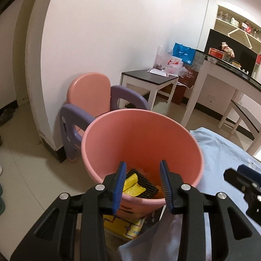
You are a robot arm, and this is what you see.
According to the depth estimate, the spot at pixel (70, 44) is 419mm from the camera.
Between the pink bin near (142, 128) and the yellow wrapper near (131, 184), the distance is 140mm.
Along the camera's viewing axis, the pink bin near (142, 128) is 312mm out.
